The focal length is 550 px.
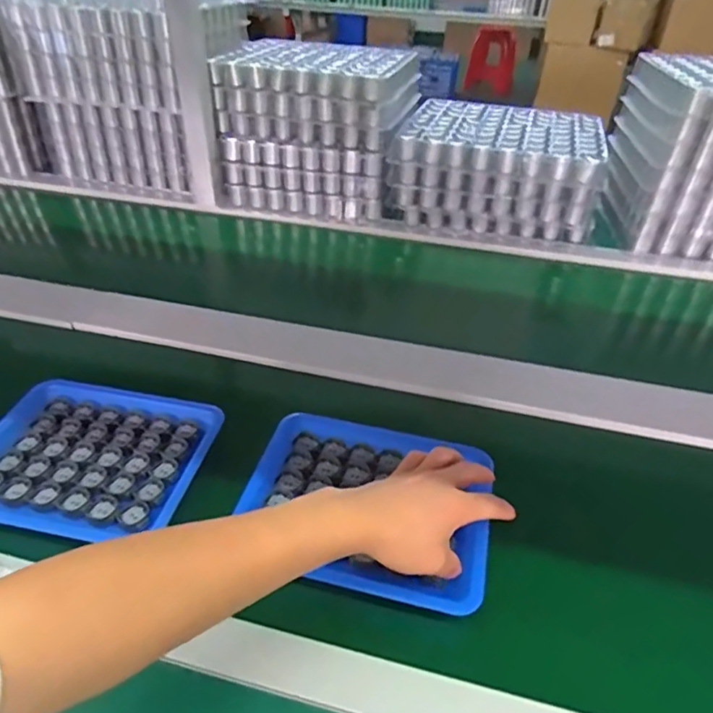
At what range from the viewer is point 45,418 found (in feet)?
1.89

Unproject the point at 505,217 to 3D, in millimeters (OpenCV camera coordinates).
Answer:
(245, -229, 911)

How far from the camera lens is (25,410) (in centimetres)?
57.6

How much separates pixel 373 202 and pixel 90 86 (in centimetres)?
52.4

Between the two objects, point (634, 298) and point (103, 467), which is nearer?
point (103, 467)

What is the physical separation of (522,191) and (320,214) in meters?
0.34

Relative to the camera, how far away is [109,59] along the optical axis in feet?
3.00

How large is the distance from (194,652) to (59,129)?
978 millimetres

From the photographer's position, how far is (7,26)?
89.4cm

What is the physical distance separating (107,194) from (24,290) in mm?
338

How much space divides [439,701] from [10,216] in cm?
117.4

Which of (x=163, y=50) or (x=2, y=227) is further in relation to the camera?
(x=2, y=227)

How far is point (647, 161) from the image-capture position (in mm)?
843

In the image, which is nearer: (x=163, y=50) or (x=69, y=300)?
(x=69, y=300)

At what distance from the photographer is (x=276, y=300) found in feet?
3.72

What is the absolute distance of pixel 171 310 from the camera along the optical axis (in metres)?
0.76

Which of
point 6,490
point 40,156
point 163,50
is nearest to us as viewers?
point 6,490

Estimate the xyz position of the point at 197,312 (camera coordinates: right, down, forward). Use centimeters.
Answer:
(-21.8, -6.1, 75.5)

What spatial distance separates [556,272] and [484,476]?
582 millimetres

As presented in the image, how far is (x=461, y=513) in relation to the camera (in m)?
0.42

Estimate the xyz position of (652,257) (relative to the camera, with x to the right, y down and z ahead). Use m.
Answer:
(0.477, -0.160, 0.891)

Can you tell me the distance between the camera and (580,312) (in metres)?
0.96

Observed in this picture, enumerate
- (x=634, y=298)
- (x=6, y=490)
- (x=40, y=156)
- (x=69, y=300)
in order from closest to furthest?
(x=6, y=490) < (x=69, y=300) < (x=634, y=298) < (x=40, y=156)
